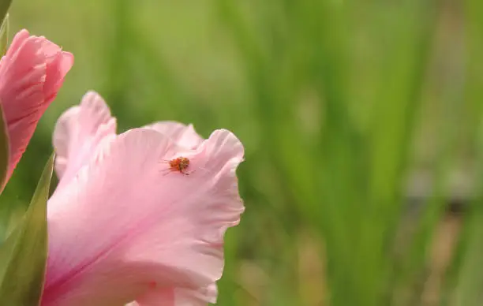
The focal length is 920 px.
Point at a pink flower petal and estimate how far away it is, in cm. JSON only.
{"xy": [81, 134], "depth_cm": 26.2}
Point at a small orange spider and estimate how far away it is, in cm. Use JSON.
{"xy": [178, 165], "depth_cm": 23.1}
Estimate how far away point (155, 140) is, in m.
0.23
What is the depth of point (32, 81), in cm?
21.6
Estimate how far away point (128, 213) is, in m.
0.23
